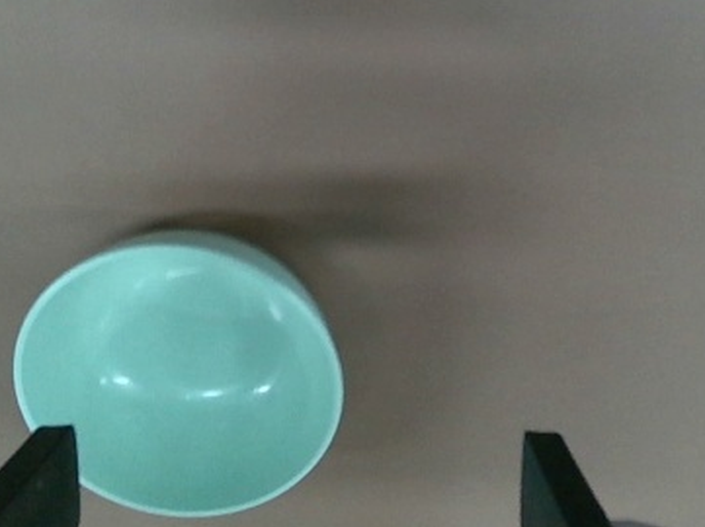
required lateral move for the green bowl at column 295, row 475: left
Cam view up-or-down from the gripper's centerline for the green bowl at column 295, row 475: down
